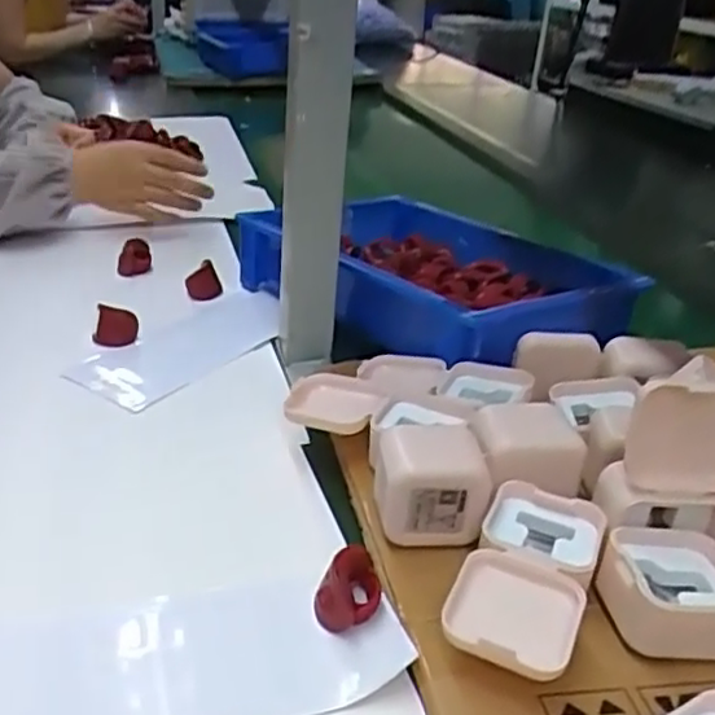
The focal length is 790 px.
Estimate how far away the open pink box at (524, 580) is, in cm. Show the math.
Opposite edges: (552, 493), (495, 664)
Physical span ≈ 8.8 cm
Span in the image = √((552 - 495)² + (664 - 493)²) = 180 px
Depth = focal length · physical span / span in the image = 790 · 8.8 / 180 = 38.6 cm
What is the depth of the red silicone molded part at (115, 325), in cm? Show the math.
Opposite edges: (92, 334), (138, 334)
Physical span ≈ 3.8 cm
Span in the image = 138 - 92 = 46 px
Depth = focal length · physical span / span in the image = 790 · 3.8 / 46 = 65.3 cm
